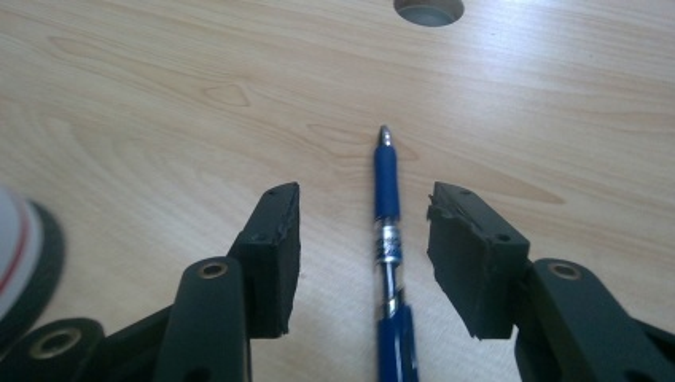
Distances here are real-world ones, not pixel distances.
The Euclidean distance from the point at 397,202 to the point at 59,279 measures 0.150 metres.
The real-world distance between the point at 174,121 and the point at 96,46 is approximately 0.093 metres.
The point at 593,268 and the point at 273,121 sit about 0.168 metres from each other.
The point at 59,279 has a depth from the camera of 0.147 metres.
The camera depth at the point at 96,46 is 0.225 metres.
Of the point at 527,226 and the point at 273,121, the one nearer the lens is the point at 527,226.
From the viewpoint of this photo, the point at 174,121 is 0.192 metres away.
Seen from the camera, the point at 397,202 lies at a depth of 0.157 metres.
